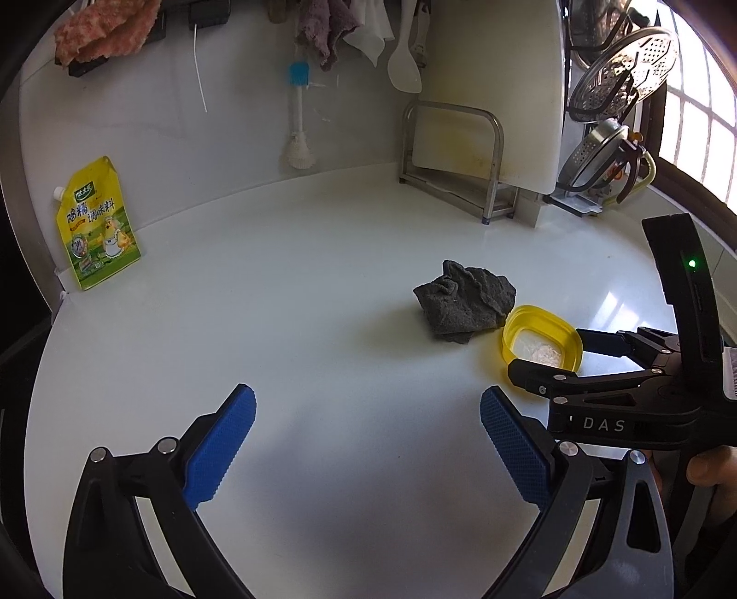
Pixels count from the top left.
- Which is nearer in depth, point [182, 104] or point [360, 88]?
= point [182, 104]
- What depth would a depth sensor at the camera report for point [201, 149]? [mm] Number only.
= 312
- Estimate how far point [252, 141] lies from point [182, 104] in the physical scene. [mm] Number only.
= 133
